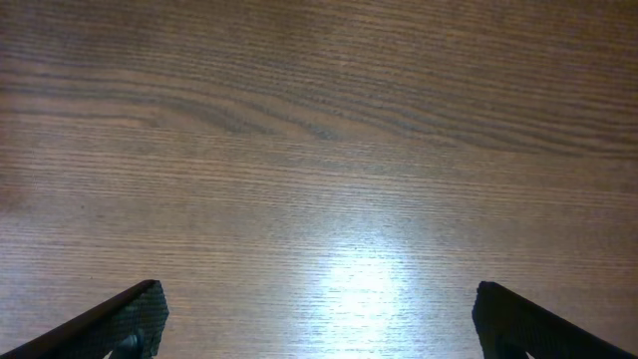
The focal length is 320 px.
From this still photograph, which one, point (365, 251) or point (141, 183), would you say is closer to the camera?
point (141, 183)

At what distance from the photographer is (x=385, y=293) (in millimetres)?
220

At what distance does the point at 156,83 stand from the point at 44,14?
5.7cm

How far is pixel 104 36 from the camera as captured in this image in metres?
0.160

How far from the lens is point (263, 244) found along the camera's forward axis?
0.201 metres

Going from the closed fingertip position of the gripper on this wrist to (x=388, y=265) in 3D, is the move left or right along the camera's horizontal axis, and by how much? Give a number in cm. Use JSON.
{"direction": "right", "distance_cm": 4.8}

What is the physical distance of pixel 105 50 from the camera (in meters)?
0.162

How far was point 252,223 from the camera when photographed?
19.6 centimetres

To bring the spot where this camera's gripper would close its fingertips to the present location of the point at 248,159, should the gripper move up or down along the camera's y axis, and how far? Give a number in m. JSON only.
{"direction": "up", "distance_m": 0.046}

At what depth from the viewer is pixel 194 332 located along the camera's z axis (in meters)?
0.211

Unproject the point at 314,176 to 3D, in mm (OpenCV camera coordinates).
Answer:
(-1, -1, 193)

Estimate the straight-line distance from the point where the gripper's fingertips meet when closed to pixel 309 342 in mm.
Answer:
151

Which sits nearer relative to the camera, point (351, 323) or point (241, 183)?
point (241, 183)

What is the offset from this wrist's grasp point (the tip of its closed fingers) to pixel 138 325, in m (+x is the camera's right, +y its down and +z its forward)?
(-0.045, 0.002, -0.014)

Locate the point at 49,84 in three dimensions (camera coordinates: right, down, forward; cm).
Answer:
(-13.5, -4.8, 16.2)

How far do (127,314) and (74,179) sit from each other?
0.446 ft

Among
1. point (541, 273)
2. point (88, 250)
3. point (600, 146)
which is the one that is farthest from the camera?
point (541, 273)

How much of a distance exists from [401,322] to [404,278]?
35 millimetres

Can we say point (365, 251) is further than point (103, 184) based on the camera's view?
Yes

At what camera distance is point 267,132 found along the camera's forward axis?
0.599 ft

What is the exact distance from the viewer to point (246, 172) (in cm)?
18.7

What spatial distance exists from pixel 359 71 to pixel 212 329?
187 millimetres

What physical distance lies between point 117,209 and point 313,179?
0.374 ft

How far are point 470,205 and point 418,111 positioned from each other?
0.242ft

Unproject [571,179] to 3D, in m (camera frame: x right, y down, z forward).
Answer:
(0.172, 0.001, 0.215)

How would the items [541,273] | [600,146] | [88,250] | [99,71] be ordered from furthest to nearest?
[541,273]
[600,146]
[88,250]
[99,71]

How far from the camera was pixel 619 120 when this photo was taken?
208 millimetres
